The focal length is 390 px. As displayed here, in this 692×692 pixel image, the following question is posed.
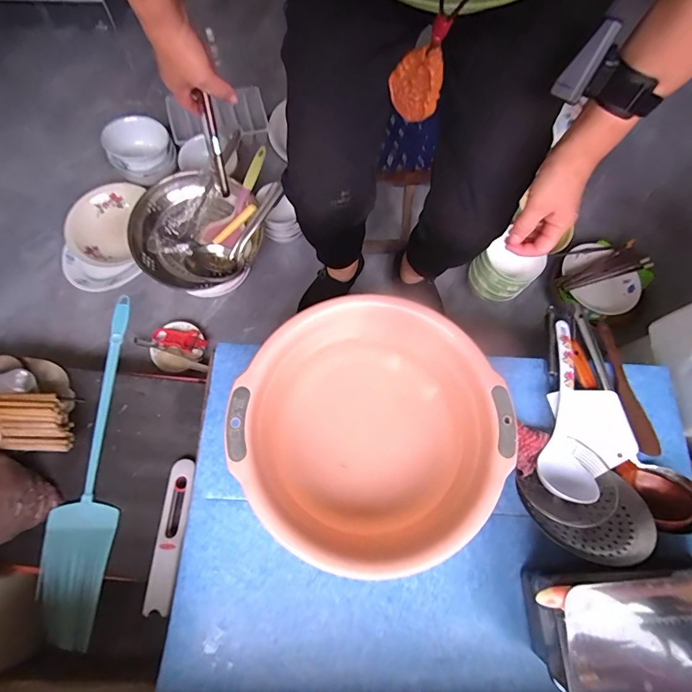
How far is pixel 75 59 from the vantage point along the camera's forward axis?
1.140 m

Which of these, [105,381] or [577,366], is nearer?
[577,366]

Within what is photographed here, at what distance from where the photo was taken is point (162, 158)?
3.193 feet

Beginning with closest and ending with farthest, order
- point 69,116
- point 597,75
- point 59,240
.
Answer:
1. point 597,75
2. point 59,240
3. point 69,116

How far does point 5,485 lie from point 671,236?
1677 millimetres

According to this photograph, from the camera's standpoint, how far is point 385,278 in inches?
38.71

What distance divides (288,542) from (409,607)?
0.215 meters

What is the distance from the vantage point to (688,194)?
1.169m

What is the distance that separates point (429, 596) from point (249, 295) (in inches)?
28.66

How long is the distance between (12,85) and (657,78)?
4.853 ft

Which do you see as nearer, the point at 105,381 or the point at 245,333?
the point at 105,381

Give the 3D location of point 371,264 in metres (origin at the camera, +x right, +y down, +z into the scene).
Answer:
(0.063, -0.205, 0.994)

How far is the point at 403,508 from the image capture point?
53.3cm

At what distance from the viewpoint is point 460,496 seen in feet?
1.573

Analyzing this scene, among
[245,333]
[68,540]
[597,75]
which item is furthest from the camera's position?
[245,333]

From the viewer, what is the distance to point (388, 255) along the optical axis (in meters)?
0.993

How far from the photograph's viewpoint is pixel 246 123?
41.92 inches

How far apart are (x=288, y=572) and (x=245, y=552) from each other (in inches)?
2.52

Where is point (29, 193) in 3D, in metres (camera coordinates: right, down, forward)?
(-0.831, -0.401, 1.035)

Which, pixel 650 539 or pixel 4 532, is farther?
pixel 4 532

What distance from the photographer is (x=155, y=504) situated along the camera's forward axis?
0.696m

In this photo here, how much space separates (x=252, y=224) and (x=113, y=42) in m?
0.855

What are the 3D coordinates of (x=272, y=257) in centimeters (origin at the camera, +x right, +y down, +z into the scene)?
(-18.6, -22.2, 99.6)
